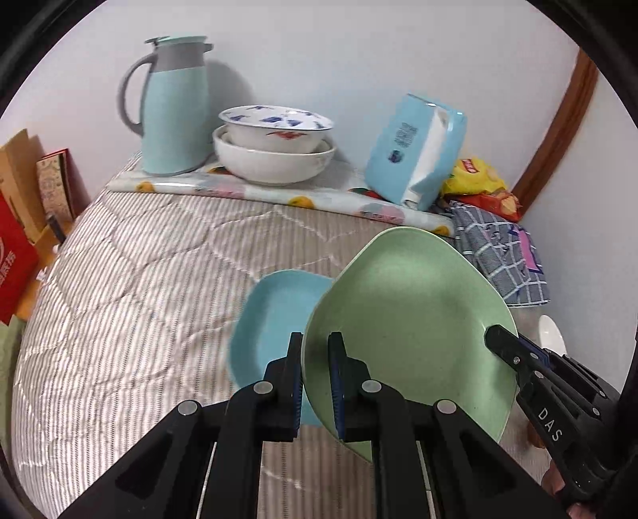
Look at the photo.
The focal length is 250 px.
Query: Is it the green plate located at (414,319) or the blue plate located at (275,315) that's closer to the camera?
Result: green plate
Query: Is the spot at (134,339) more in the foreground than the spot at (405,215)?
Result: Yes.
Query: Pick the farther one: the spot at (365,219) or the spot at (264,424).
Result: spot at (365,219)
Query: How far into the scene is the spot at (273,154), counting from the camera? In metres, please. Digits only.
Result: 0.276
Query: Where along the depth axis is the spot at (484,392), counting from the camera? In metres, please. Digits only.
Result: 0.132
